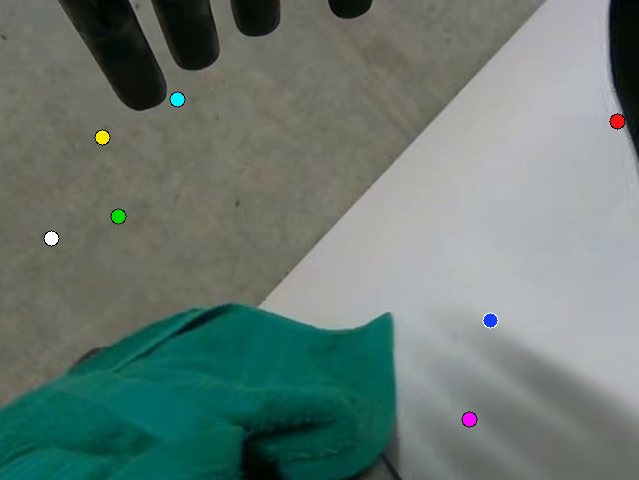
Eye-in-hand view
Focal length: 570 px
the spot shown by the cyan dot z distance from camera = 0.619 m
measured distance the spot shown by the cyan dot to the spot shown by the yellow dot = 0.085 m
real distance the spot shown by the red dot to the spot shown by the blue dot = 0.173 m
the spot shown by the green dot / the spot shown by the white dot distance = 0.069 m
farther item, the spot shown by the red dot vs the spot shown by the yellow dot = the spot shown by the yellow dot
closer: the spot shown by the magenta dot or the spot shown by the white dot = the spot shown by the magenta dot
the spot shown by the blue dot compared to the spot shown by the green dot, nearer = the spot shown by the blue dot
